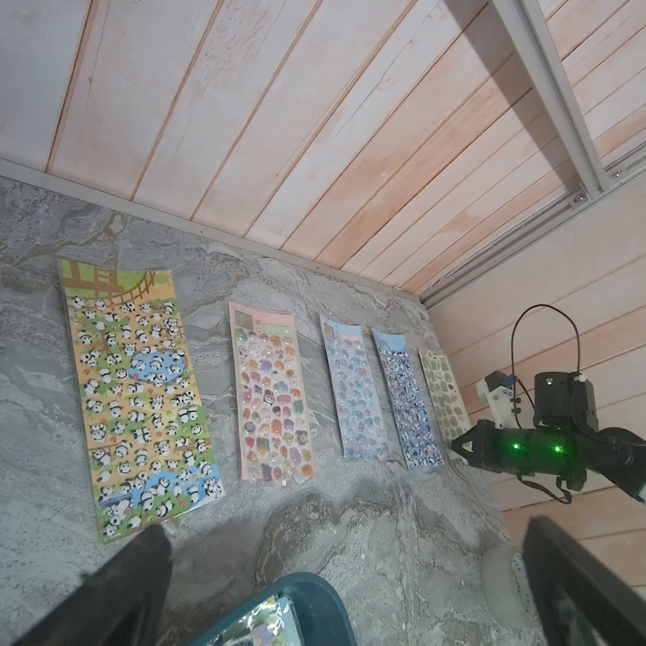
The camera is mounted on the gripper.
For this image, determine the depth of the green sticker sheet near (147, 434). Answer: 30.1 cm
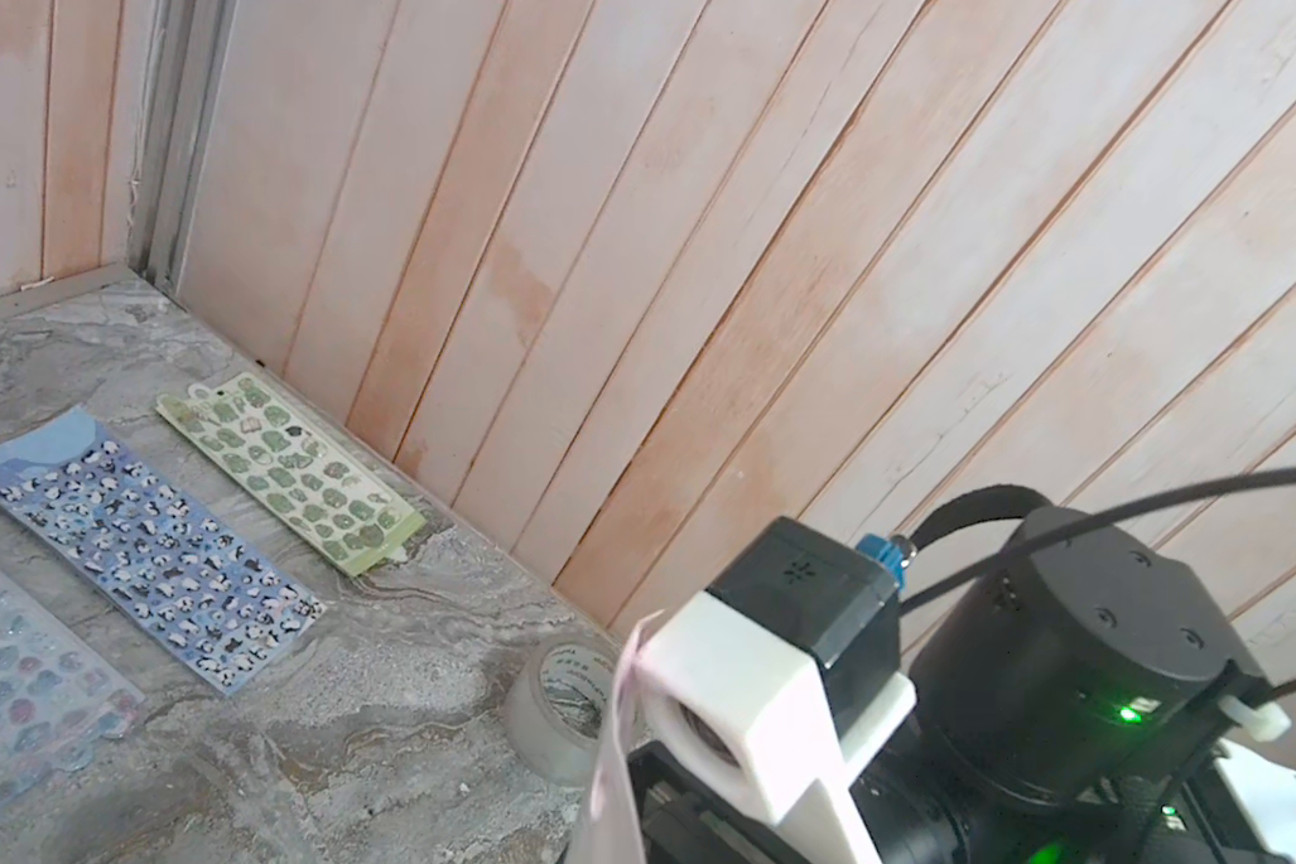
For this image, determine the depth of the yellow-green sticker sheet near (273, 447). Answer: 65.8 cm
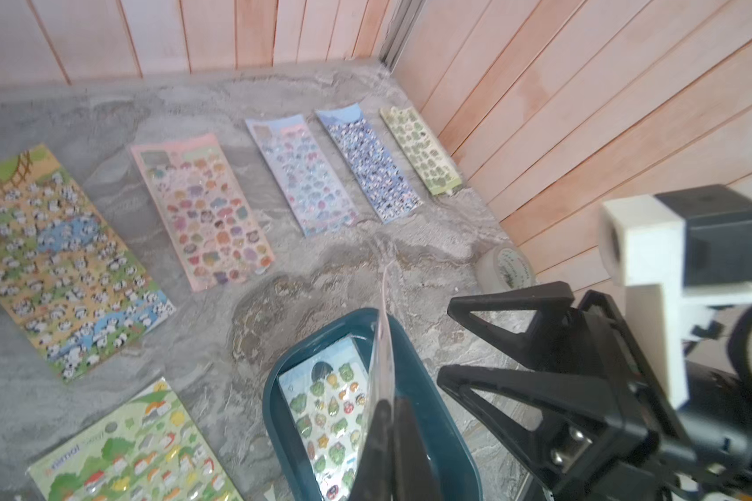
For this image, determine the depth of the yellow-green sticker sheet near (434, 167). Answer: 57.5 cm
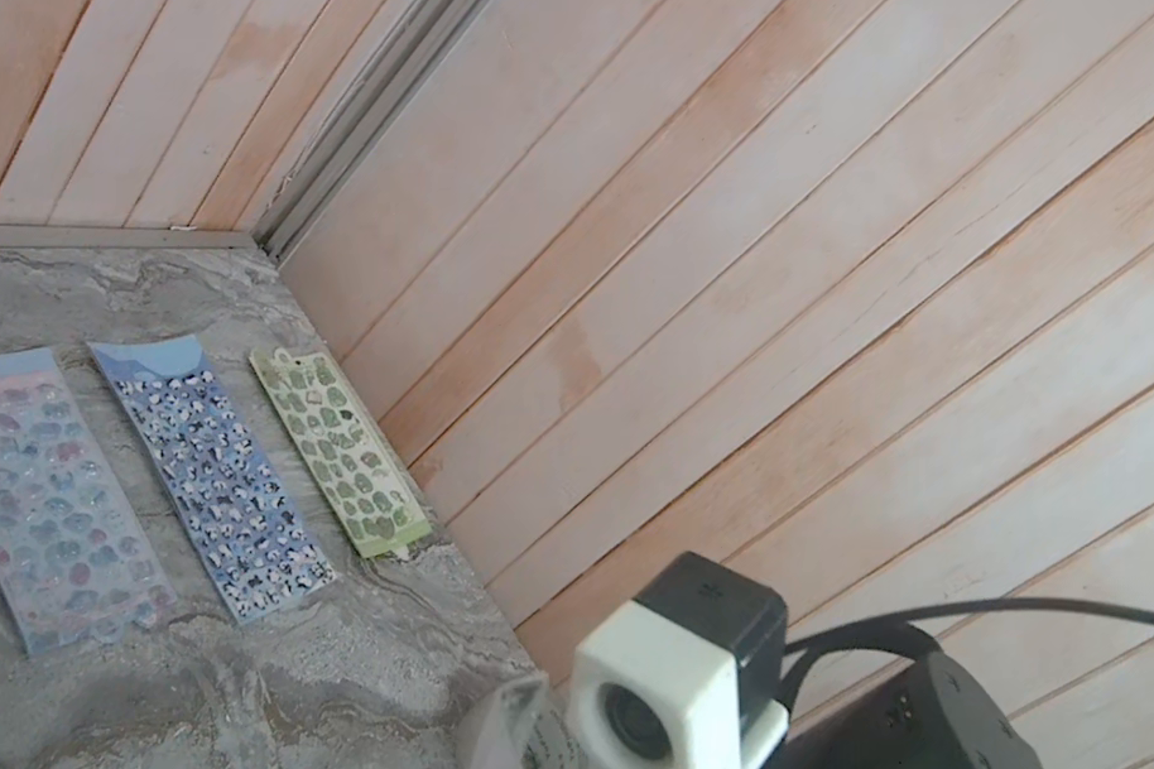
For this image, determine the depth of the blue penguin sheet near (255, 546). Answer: 60.0 cm
